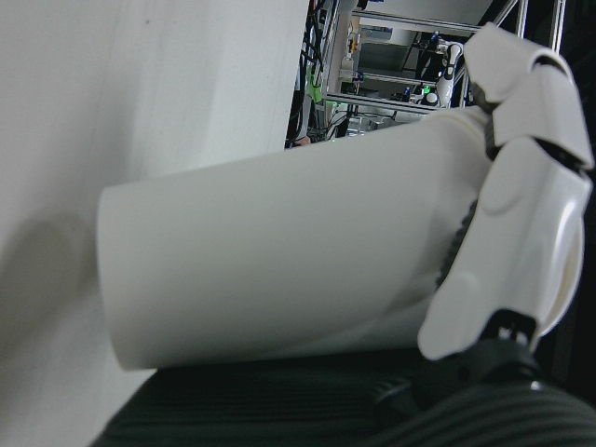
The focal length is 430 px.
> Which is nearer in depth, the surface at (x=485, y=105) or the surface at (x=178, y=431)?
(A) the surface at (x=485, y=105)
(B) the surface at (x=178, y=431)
B
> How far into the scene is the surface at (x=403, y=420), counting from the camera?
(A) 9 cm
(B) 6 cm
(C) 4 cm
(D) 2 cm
A
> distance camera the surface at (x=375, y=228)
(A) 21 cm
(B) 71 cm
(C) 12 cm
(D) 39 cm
C
